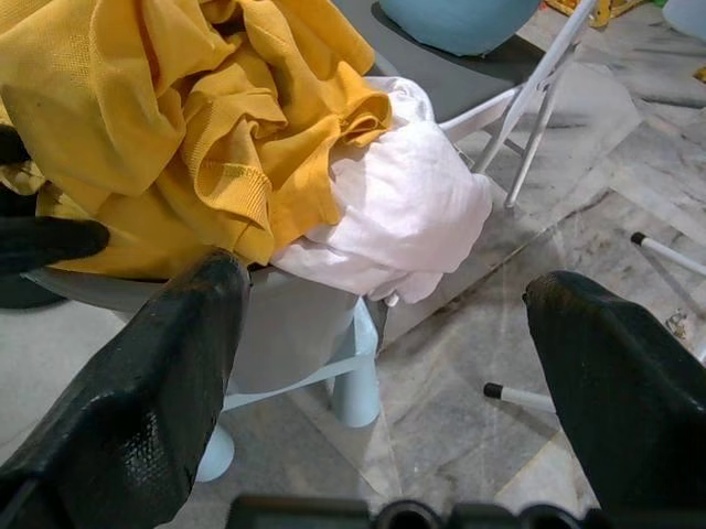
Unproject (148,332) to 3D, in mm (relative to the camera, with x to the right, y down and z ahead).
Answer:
(-30, 10, 66)

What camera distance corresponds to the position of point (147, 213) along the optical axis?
0.803ft

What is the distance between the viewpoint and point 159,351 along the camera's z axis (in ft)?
0.208

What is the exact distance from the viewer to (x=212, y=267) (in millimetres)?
88

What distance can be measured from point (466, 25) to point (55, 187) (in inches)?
25.16

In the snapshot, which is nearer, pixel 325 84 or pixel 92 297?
pixel 92 297

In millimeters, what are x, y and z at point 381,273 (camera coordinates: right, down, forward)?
(17, 7, 274)

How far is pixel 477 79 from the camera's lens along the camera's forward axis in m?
0.693

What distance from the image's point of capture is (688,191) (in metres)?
1.154

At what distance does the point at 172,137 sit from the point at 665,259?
1147 millimetres

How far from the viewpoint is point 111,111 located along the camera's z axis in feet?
0.634

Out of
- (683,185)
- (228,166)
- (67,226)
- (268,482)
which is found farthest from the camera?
(683,185)

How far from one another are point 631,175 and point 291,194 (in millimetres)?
1213

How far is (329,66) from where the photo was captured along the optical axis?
1.054 ft

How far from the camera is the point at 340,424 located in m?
0.800

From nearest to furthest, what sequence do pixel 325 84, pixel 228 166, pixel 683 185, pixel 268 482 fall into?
pixel 228 166 < pixel 325 84 < pixel 268 482 < pixel 683 185

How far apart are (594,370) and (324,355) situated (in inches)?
17.65

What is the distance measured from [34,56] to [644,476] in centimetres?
24.0

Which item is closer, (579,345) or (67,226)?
(579,345)

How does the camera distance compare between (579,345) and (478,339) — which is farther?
(478,339)

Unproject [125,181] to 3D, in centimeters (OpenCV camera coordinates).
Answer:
(-11.1, -4.0, 21.9)

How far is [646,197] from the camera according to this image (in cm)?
113.0

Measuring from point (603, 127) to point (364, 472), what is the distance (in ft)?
3.743
